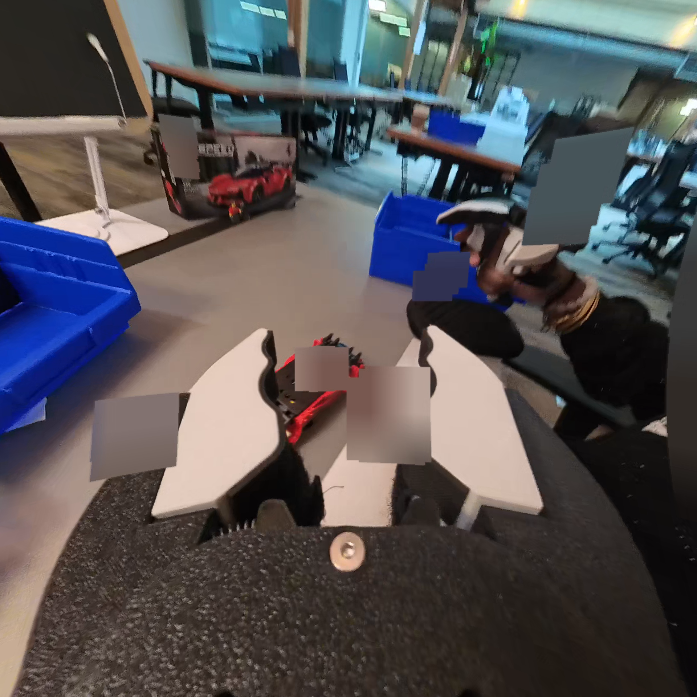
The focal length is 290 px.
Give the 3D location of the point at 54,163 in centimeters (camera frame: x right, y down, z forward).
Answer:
(-239.1, -150.4, 238.3)

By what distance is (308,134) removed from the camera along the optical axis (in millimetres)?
4007

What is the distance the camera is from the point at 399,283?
1.813ft

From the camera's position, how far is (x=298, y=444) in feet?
0.944

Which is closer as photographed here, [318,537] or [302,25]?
[318,537]

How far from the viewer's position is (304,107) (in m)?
2.630

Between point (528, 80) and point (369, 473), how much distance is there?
23.834 ft

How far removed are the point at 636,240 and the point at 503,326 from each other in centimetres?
420.6

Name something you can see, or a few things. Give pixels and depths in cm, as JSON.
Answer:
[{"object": "lego set box", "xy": [241, 177], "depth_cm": 61.0}]

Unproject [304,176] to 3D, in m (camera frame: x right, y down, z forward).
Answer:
(-0.475, -1.864, 3.177)

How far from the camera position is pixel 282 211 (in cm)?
70.8

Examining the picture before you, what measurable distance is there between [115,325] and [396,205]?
0.560 m

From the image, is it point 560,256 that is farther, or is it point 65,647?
point 560,256

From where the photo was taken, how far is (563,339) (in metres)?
0.368

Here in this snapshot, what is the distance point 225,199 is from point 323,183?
2974mm

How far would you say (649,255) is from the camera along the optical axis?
288.9 cm

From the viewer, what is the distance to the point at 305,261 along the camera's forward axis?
553mm

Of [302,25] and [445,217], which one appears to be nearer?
[445,217]
